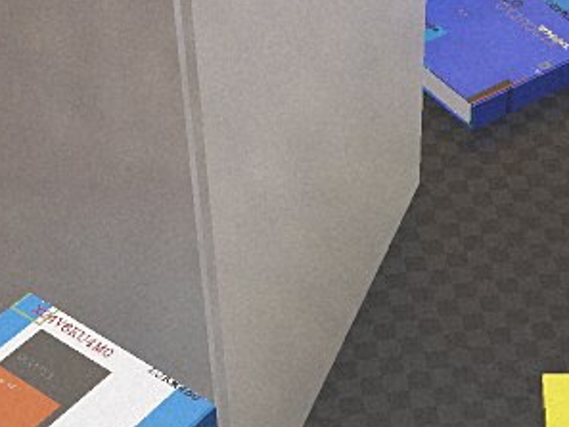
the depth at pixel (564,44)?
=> Estimated at 31.8 in.
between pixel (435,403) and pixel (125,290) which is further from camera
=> It's pixel (435,403).
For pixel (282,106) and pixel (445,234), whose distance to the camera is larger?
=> Pixel (445,234), it's more distant.
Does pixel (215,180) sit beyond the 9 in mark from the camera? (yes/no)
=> Yes.
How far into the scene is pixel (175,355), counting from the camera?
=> I'd say 20.3 in.
